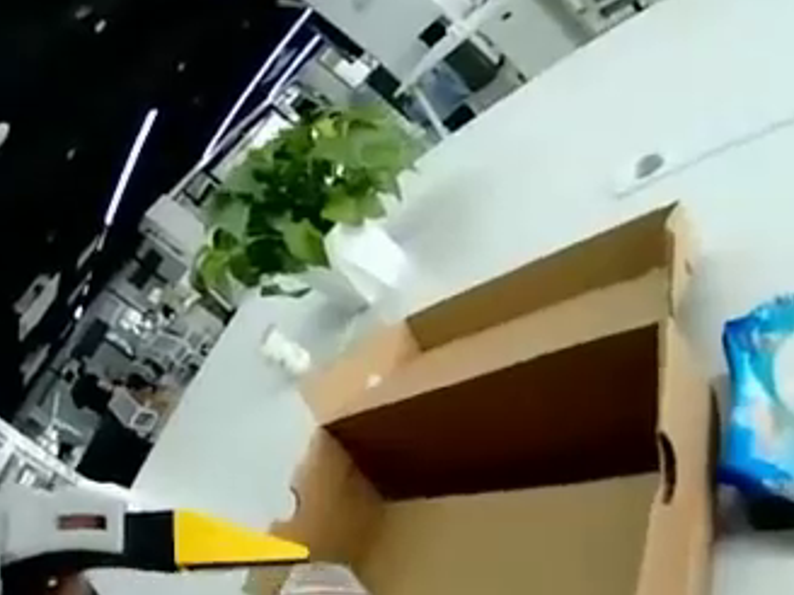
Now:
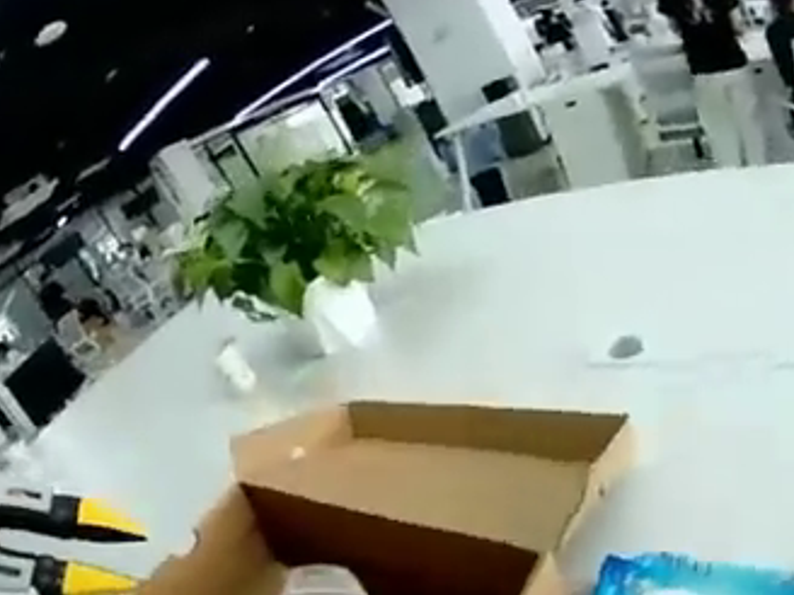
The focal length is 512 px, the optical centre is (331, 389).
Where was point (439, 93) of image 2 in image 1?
[382, 58]
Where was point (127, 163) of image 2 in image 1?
[118, 235]
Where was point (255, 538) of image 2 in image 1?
[357, 478]
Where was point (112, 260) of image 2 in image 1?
[140, 331]
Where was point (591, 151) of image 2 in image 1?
[544, 52]
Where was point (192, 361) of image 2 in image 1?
[243, 366]
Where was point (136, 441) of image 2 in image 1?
[215, 461]
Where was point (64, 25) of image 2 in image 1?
[6, 126]
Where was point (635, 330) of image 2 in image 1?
[649, 149]
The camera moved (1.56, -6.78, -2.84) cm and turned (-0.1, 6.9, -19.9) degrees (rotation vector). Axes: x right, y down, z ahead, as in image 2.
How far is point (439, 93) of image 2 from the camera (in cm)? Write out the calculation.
Match in image 1: (382, 58)
Lens distortion: too large to triangulate
Depth ≈ 489.3 cm
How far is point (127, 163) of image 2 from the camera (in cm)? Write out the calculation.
Match in image 1: (118, 235)
Lens distortion: too large to triangulate
Depth ≈ 607.2 cm
